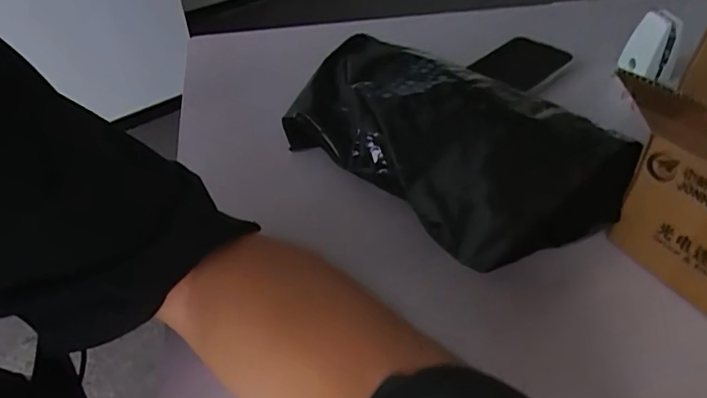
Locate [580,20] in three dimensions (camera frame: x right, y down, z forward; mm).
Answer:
(329, -258, 730)

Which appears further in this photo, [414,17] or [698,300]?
[414,17]

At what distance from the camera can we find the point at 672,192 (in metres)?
0.30

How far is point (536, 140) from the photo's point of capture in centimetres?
31.9

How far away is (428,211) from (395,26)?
398mm

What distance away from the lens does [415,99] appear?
1.189ft

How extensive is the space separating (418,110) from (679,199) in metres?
0.17

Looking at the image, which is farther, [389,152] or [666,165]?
[389,152]

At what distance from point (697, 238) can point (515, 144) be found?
0.381 ft

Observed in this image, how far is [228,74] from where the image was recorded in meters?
0.83

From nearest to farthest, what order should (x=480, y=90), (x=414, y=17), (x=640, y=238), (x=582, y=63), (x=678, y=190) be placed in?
(x=678, y=190), (x=640, y=238), (x=480, y=90), (x=582, y=63), (x=414, y=17)

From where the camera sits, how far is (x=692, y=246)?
0.974 feet

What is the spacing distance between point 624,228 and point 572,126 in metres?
0.08

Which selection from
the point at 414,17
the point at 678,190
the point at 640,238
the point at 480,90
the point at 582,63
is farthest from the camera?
the point at 414,17

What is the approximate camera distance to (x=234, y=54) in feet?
2.44

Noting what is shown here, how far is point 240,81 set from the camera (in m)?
0.85

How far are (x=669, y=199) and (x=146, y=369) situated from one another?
1.05 metres

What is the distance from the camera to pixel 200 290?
23.7cm

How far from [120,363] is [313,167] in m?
0.87

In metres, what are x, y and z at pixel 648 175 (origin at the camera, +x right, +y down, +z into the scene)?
(0.180, -0.014, 0.307)

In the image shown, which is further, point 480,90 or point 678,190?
point 480,90

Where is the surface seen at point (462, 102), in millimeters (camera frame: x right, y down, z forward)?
(75, -67, 348)

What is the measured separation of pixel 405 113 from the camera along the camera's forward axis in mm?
363
